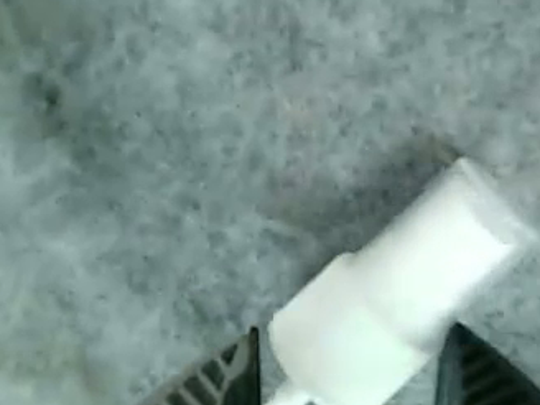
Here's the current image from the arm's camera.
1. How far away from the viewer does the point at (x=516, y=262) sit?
Roughly 11.8 cm
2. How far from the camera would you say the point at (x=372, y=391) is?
Roughly 11.9 cm
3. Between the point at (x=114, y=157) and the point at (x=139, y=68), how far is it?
Roughly 1.5 cm
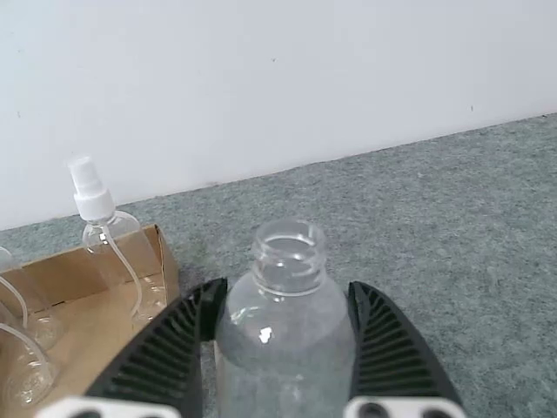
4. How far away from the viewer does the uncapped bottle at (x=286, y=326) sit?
Roughly 11.3 cm
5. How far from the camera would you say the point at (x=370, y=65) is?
Roughly 44.6 cm
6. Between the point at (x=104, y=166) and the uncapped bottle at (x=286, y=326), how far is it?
Roughly 41.0 cm
